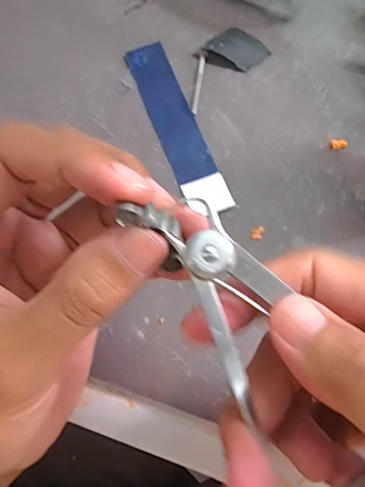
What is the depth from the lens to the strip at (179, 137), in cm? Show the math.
Opposite edges: (137, 48), (214, 212)
True size across the line of sight: about 9.2 cm
Size in the image = sqrt((214 - 137)^2 + (212 - 48)^2) = 181 px
Focal length: about 460 px
Distance from the camera = focal length * true size / size in the image = 460 * 9.2 / 181 = 23.4 cm
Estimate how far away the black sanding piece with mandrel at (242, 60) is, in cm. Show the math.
Opposite edges: (190, 107), (265, 46)
True size across the line of sight: about 5.2 cm
Size in the image = sqrt((265 - 190)^2 + (107 - 46)^2) = 97 px
Distance from the camera = focal length * true size / size in the image = 460 * 5.2 / 97 = 24.7 cm
